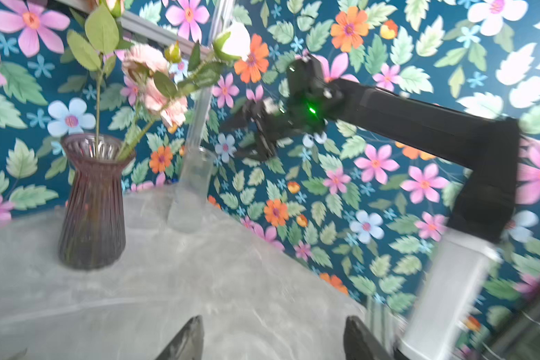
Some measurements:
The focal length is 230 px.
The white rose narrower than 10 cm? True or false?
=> True.
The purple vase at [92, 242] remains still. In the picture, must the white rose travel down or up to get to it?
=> Down.
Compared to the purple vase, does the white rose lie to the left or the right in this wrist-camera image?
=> Right.
